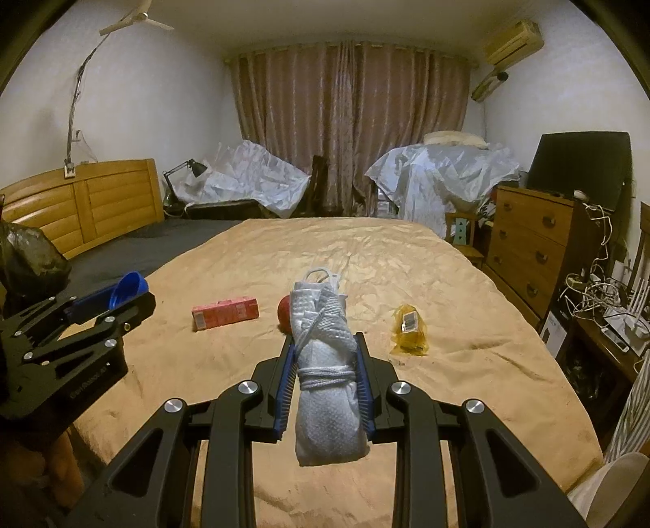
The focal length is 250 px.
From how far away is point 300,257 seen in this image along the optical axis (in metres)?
0.825

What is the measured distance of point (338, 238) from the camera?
1.044 m

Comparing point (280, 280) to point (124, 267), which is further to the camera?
point (124, 267)

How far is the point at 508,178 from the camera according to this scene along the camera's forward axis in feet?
4.786

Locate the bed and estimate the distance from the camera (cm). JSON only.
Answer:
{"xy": [468, 357], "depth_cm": 36.0}

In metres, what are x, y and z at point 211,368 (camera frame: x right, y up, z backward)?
(-0.178, -0.149, -0.344)

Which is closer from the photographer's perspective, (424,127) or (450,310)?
(450,310)

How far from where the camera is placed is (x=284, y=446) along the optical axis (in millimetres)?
233

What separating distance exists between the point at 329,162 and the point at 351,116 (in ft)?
1.877

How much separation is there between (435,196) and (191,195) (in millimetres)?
2000

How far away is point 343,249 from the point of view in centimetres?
90.7

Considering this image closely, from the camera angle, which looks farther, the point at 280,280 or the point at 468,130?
the point at 468,130

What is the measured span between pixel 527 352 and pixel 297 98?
290.3cm

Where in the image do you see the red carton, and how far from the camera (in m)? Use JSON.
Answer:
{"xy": [226, 312], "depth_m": 0.447}

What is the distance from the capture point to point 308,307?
0.127 meters

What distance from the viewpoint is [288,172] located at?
7.941ft

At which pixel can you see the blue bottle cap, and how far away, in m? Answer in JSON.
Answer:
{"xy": [130, 288], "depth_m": 0.145}

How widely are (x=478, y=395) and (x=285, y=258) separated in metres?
0.676

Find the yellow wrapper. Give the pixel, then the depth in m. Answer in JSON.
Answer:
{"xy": [410, 329], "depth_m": 0.383}

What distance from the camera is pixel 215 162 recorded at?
209.3 centimetres

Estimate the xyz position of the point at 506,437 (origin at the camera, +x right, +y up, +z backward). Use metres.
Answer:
(0.053, -0.047, -0.045)

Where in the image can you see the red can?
(285, 312)
